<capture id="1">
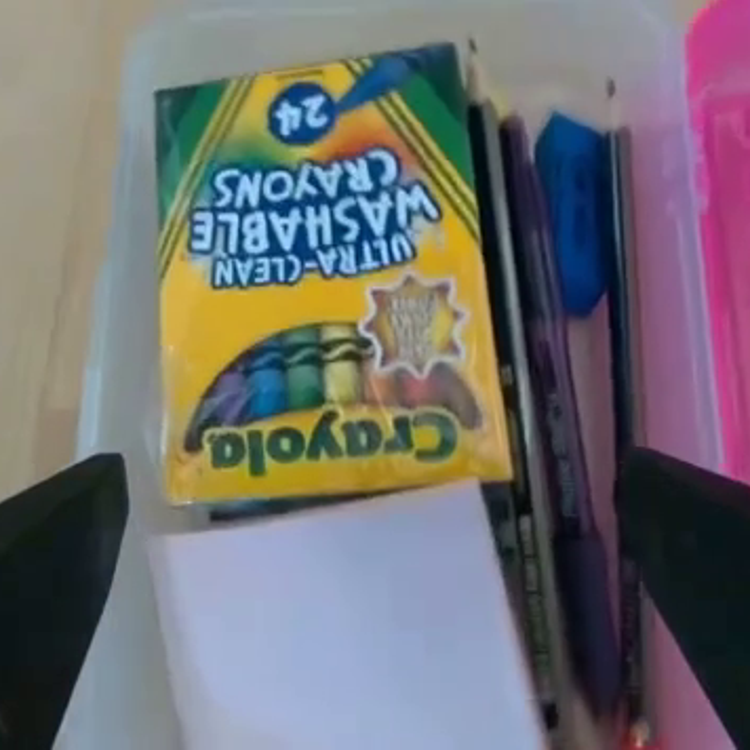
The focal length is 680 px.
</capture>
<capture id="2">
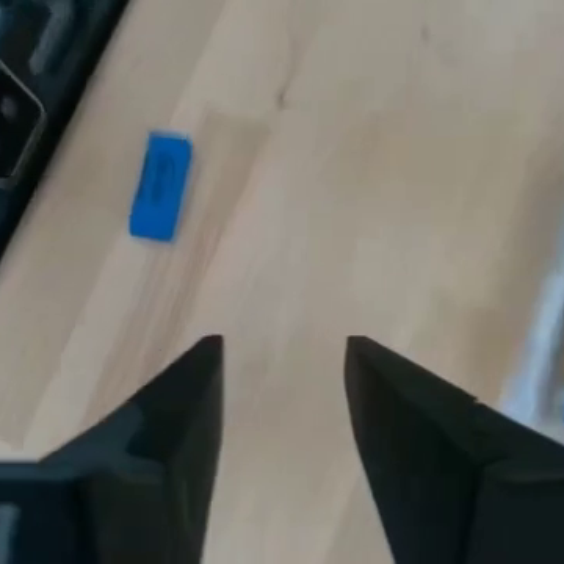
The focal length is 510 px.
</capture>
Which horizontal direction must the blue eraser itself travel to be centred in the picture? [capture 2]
right

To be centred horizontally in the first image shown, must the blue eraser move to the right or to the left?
left

